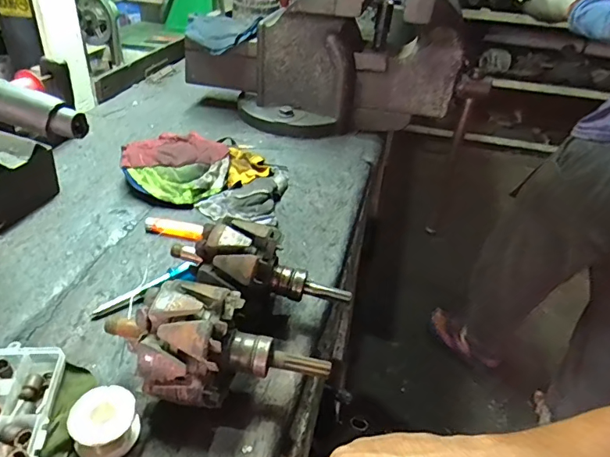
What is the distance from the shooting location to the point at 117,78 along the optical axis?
100.2cm

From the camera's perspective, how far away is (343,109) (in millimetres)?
887

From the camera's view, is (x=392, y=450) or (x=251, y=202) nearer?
(x=392, y=450)

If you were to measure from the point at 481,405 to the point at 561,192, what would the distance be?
2.596ft

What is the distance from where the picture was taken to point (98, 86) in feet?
3.139

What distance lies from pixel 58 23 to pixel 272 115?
1.676 feet

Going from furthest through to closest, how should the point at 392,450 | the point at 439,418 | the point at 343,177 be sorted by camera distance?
the point at 439,418, the point at 343,177, the point at 392,450

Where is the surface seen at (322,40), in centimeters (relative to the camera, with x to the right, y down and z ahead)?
(2.9, -33.1, 80.7)

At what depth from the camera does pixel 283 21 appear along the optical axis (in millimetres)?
803

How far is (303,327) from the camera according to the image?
1.648ft

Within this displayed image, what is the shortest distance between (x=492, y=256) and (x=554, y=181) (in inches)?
21.68

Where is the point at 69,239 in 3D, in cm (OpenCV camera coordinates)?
(-30.7, 1.5, 57.2)

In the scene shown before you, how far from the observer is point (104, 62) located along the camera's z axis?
1.615 meters

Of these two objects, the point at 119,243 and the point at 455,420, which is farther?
the point at 455,420

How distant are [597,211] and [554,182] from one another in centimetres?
10.5

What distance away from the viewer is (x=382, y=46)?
0.850 m

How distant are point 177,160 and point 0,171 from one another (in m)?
0.237

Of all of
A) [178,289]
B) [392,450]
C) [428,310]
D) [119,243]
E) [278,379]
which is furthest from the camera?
[428,310]

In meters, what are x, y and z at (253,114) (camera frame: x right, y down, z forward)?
(-0.105, -0.231, 0.913)

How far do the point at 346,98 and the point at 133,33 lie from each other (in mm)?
1112

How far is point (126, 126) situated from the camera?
87.4 cm

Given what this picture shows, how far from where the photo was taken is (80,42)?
3.260 feet

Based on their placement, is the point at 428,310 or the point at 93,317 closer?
the point at 93,317
